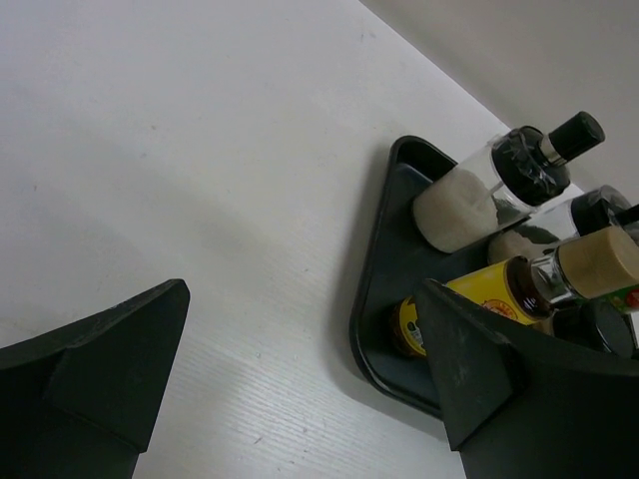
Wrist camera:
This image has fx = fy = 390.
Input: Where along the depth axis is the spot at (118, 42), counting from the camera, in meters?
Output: 0.27 meters
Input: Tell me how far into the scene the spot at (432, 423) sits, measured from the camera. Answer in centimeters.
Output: 27 centimeters
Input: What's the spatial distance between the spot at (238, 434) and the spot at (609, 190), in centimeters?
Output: 34 centimeters
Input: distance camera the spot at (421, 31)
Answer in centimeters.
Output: 50 centimeters
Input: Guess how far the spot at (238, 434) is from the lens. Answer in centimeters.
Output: 21 centimeters
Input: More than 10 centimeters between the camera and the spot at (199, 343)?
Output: Yes
